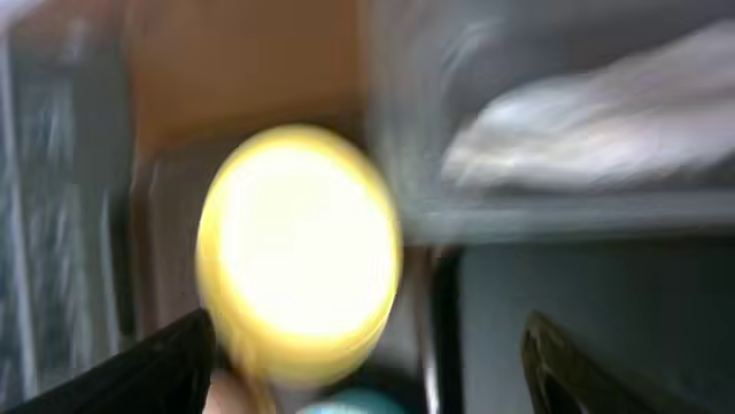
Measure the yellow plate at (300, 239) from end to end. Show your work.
Real span ≈ 21.8 cm
Opposite edges: (268, 374), (329, 132)
Span in the image = √((329 - 268)² + (374 - 132)²) = 250 px
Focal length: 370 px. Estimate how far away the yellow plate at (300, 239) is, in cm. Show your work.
Depth = focal length × real span / span in the image = 370 × 21.8 / 250 = 32.3 cm
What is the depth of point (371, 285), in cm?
28.3
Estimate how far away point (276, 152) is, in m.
0.30
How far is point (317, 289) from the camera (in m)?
0.31
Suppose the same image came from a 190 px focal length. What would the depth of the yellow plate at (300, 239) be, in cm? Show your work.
Depth = focal length × real span / span in the image = 190 × 21.8 / 250 = 16.6 cm
